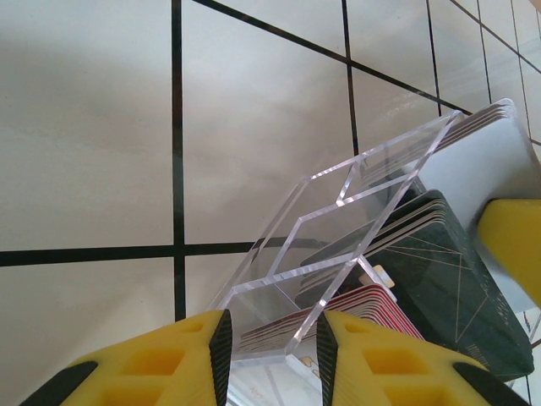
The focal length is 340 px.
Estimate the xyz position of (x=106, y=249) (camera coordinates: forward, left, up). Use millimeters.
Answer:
(103, 51, -14)

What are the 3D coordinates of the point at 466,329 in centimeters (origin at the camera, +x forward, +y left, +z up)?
(11.7, -7.0, -4.4)

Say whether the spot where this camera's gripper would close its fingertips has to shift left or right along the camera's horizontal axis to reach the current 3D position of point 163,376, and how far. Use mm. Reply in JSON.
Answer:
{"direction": "left", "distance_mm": 20}

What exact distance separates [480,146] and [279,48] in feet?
0.319

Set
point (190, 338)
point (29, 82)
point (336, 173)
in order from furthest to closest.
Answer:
point (336, 173)
point (29, 82)
point (190, 338)

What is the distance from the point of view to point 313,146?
0.163 meters

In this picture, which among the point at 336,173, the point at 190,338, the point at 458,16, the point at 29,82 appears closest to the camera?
the point at 190,338

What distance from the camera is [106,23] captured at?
11.1cm

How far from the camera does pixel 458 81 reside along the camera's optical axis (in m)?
0.271

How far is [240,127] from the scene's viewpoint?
0.138 meters

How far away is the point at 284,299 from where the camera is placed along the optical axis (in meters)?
0.107

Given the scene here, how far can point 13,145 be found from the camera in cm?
9.3

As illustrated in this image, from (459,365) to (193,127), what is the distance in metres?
0.108

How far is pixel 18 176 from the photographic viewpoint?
0.092m

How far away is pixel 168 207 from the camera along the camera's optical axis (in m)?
0.117

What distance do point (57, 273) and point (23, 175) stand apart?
1.15 inches

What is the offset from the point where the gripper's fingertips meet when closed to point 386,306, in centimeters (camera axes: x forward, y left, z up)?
(0.5, -3.4, 0.4)

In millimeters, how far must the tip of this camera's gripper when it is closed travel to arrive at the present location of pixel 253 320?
19

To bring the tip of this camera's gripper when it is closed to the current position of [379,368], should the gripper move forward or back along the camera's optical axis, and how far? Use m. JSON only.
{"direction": "back", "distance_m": 0.023}

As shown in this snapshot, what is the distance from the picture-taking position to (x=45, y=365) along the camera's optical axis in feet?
0.298

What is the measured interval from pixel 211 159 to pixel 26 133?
0.192 ft

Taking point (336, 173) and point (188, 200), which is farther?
point (336, 173)

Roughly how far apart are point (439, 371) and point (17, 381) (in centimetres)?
10.2

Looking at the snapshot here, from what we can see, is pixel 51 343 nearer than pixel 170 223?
Yes

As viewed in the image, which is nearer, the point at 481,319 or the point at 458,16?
the point at 481,319

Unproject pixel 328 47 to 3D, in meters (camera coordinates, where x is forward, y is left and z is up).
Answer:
(0.178, -0.032, 0.084)

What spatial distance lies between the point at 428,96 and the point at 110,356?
0.249m
